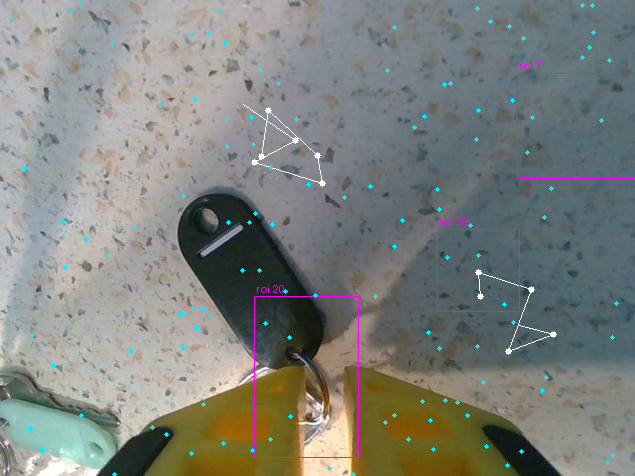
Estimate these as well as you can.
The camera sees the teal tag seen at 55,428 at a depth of 133 mm.
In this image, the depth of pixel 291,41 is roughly 82 mm.
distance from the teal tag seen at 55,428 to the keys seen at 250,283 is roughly 99 mm
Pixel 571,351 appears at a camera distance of 81 mm.
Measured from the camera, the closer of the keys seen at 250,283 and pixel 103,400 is the keys seen at 250,283.
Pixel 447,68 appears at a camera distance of 75 mm.
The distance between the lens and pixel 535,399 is 85 mm.
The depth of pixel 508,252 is 80 mm.
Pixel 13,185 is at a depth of 114 mm.
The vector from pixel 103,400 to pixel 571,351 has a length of 135 mm.
